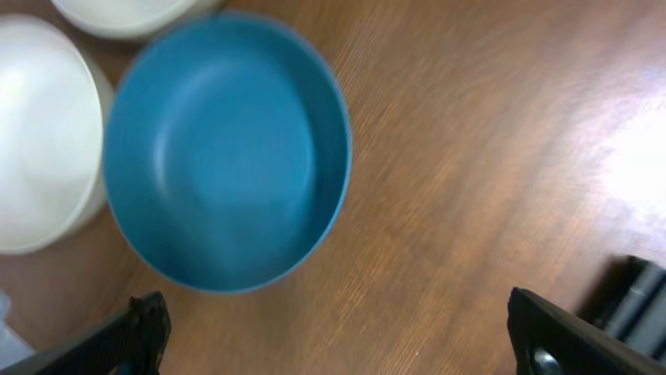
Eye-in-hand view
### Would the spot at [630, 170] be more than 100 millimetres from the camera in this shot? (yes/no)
Yes

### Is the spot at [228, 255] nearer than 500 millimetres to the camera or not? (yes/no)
Yes

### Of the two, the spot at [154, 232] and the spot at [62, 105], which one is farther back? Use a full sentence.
Depth comparison of the spot at [154, 232] and the spot at [62, 105]: the farther is the spot at [62, 105].

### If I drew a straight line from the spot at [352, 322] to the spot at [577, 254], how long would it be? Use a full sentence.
A straight line from the spot at [352, 322] to the spot at [577, 254] would be 169 millimetres long.

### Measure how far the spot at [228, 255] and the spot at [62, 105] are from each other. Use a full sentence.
Taking depth into account, the spot at [228, 255] and the spot at [62, 105] are 242 millimetres apart.

